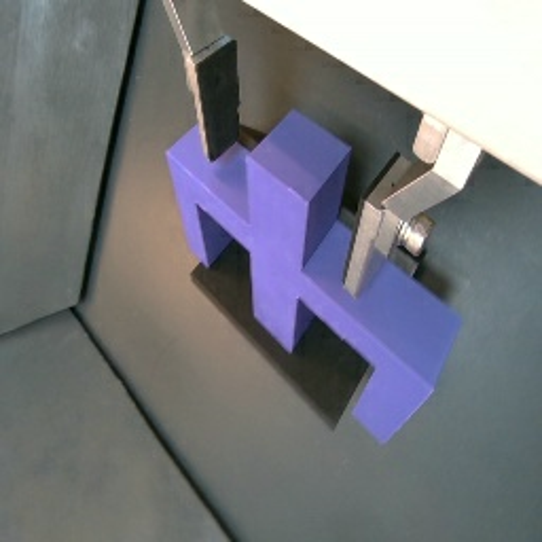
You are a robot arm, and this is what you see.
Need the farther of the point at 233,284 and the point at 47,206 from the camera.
The point at 47,206.

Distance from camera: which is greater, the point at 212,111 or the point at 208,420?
The point at 208,420.

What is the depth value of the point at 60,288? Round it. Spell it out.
Fourteen inches.

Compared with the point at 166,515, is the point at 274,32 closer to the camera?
Yep.

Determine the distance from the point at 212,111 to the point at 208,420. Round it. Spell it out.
Eight inches.

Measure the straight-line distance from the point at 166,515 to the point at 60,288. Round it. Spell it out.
Eight inches.

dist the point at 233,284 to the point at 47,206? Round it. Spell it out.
Eight inches.

